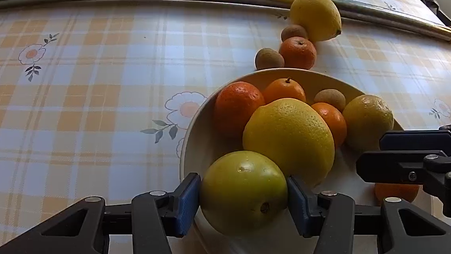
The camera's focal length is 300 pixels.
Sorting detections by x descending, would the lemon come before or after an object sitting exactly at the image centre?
before

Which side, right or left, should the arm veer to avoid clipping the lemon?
left

